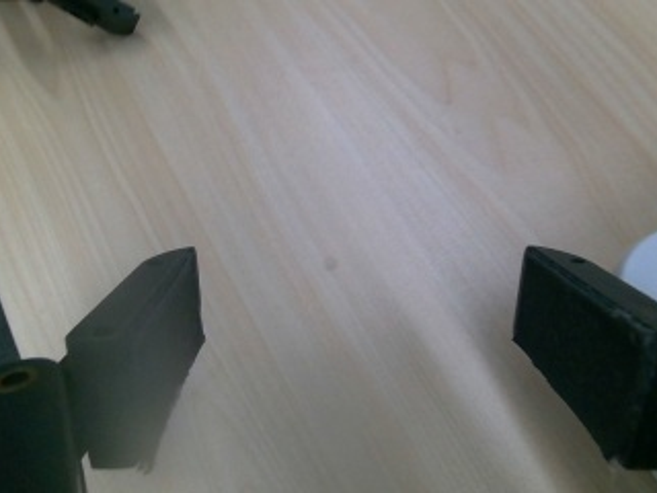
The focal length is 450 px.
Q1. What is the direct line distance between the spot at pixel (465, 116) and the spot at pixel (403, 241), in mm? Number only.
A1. 66

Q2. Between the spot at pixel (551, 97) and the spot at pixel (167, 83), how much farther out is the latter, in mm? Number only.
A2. 31

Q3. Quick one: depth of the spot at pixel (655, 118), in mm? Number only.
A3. 196

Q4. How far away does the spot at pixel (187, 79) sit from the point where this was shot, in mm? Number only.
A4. 235

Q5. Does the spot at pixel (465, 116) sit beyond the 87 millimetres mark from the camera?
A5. Yes.

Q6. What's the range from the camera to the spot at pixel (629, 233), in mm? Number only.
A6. 187

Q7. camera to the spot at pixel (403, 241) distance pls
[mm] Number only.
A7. 199

